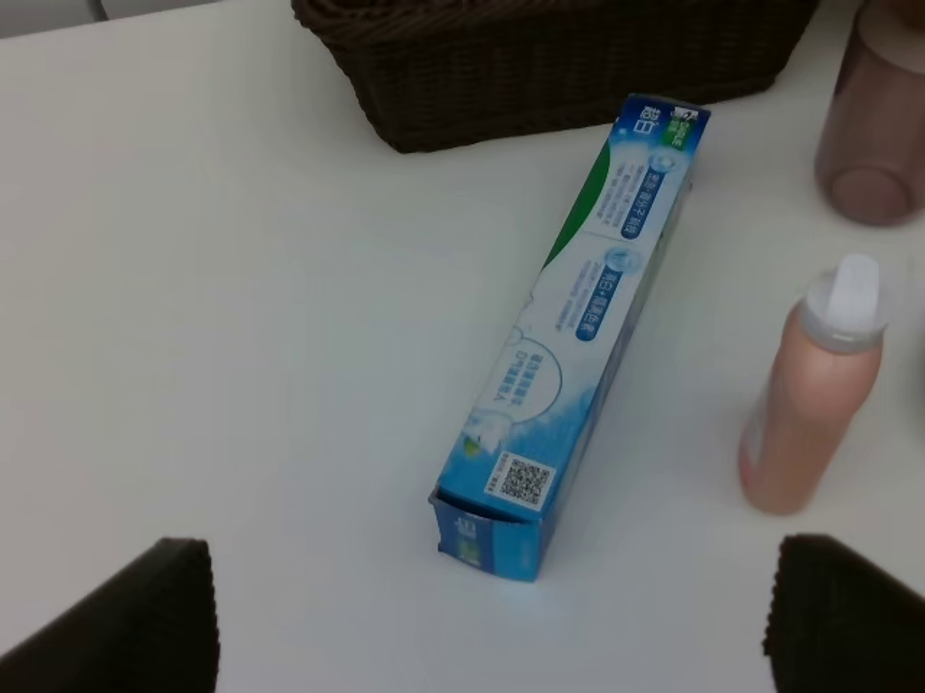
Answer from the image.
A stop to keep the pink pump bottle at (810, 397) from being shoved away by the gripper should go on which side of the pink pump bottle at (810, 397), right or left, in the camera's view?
Right

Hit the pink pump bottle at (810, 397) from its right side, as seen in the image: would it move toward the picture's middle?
Yes

